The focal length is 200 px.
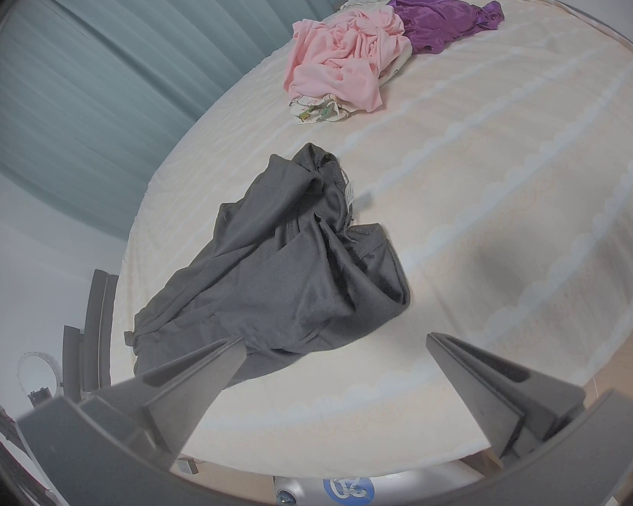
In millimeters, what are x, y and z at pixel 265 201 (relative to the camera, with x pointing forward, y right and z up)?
(230, -61, 61)

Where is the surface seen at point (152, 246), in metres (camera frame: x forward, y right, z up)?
(0.519, -0.513, 0.012)

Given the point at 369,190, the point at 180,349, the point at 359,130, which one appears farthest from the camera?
the point at 180,349

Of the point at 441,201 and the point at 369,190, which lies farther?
the point at 369,190

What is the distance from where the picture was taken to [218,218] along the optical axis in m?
0.281

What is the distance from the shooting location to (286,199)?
0.661 feet

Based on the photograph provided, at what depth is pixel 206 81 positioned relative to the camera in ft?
3.147

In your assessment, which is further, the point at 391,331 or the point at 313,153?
the point at 313,153

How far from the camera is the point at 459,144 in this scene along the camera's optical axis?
0.144 m

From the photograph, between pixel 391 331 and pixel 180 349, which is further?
pixel 180 349

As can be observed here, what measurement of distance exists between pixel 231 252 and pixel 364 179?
7.19 inches

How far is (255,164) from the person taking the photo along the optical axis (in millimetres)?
316

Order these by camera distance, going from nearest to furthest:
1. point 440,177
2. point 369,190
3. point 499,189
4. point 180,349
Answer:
point 499,189
point 440,177
point 369,190
point 180,349

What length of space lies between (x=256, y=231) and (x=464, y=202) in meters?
0.208

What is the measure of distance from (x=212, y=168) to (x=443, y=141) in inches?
18.61

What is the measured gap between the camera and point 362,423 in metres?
0.121

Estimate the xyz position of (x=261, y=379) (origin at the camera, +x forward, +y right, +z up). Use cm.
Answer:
(17.7, -5.6, -12.6)

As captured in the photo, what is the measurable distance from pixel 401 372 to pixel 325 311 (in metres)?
0.071

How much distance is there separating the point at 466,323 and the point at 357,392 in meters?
0.093

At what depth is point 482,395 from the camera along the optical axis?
4.4 centimetres

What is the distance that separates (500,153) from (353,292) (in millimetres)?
179

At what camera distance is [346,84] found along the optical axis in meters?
0.184

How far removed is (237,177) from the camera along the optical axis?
1.091 feet
